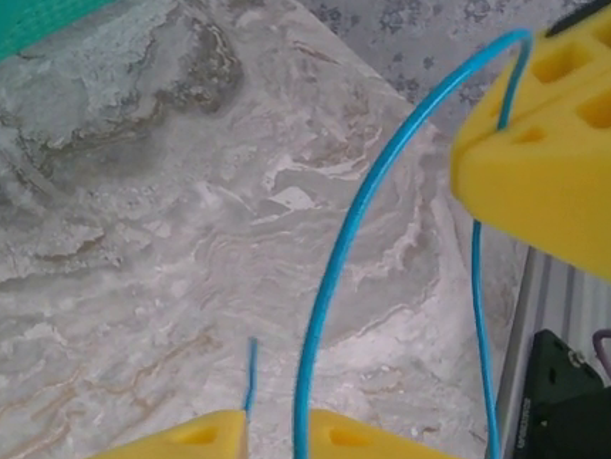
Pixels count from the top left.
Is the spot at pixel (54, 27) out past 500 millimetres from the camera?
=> No
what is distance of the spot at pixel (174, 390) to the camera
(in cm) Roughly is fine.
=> 27 centimetres
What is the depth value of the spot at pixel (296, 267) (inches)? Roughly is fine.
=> 14 inches
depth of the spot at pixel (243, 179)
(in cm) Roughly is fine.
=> 38 centimetres
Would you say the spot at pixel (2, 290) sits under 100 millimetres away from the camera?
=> No
